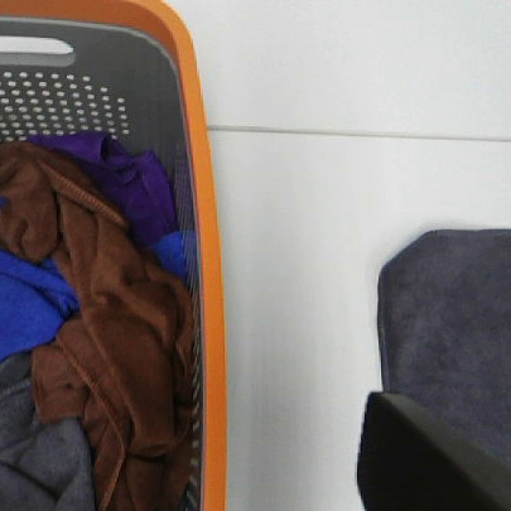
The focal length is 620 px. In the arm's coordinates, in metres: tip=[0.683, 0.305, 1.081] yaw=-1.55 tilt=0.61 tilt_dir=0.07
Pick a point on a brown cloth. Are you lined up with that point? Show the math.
Brown cloth: pixel (116, 369)
Spot straight below the gripper: (178, 432)
Gap right in the picture ≈ -0.037 m
Gap up in the picture ≈ 0.036 m
Picture right, in the arm's axes = (cos(yaw), sin(yaw)) = (cos(-1.55), sin(-1.55)) = (0.021, -1.000)
Picture up, in the arm's axes = (-sin(yaw), cos(yaw)) = (1.000, 0.021)
Move = gap right × picture right + gap up × picture up = -0.037 × (0.021, -1.000) + 0.036 × (1.000, 0.021) = (0.035, 0.038) m
New position = tip + move = (0.683, 0.305) + (0.035, 0.038) = (0.718, 0.343) m
Length of the move = √(0.035² + 0.038²) = 0.052 m
Lined up (within 0.02 m)? 0.052 ≥ 0.02, so no
